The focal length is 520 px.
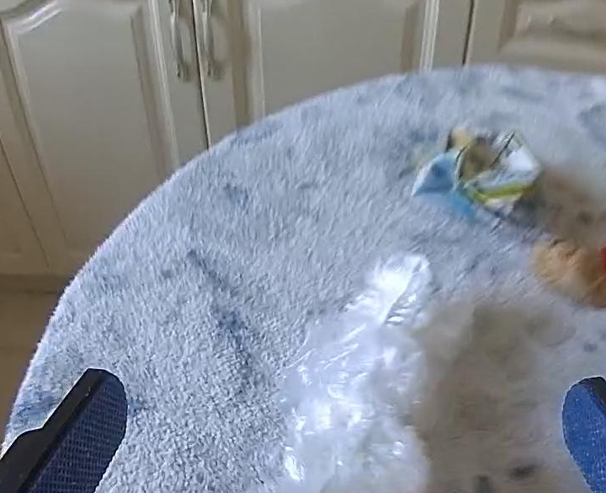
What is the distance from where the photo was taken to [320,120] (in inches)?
11.99

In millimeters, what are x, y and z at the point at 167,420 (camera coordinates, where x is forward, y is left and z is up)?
(165, 46, -58)

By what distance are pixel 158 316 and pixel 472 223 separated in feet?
0.473

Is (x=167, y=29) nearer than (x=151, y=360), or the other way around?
(x=151, y=360)

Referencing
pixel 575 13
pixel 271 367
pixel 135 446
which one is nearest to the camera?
pixel 135 446

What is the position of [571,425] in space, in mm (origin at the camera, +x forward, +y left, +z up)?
(102, -59, -41)

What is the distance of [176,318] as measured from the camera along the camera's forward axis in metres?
0.198

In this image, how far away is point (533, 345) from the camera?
18.2 centimetres

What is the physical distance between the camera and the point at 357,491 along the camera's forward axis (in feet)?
0.460

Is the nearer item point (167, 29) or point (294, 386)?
point (294, 386)

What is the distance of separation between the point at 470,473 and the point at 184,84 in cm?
71.4

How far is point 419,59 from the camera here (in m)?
0.718

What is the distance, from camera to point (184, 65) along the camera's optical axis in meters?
0.727

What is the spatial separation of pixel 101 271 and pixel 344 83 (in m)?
0.605

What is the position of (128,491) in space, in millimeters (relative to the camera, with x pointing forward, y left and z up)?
(145, 55, -76)

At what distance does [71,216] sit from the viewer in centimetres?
92.6

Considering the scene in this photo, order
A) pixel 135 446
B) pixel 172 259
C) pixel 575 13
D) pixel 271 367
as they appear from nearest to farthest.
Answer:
pixel 135 446 < pixel 271 367 < pixel 172 259 < pixel 575 13

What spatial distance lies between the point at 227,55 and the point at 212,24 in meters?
0.053

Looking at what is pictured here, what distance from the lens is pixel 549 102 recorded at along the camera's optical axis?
324 mm

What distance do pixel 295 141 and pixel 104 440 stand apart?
8.47 inches

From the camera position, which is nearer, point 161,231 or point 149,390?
point 149,390

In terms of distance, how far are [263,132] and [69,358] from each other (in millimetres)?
168

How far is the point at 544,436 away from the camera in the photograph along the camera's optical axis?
0.154 metres
